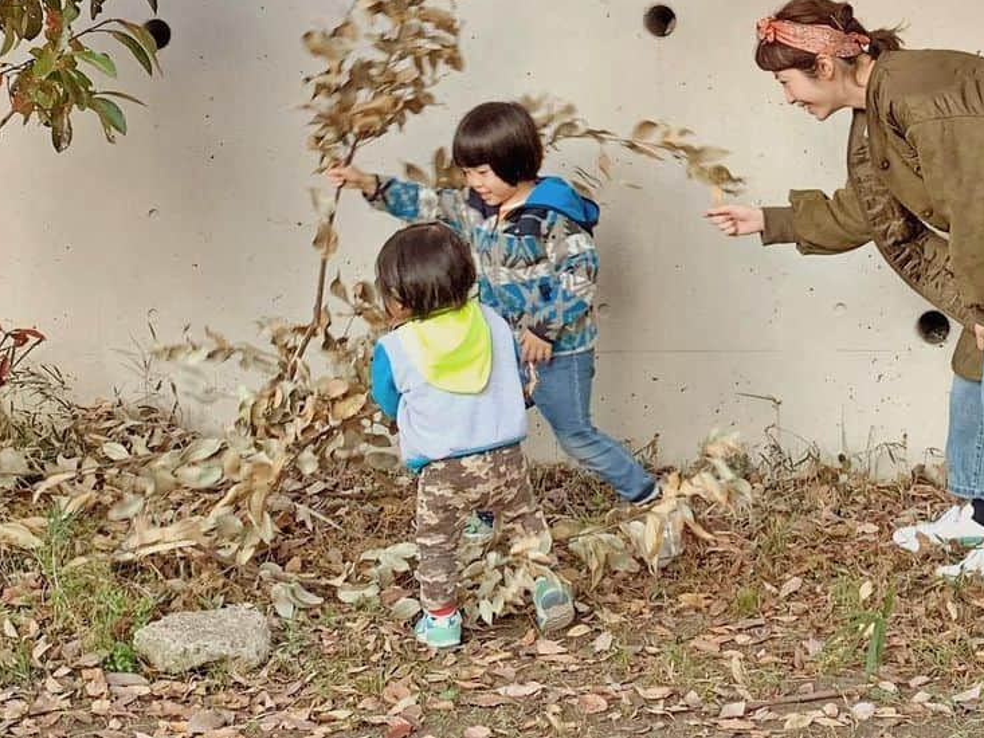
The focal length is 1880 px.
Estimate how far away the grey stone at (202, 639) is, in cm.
498.0
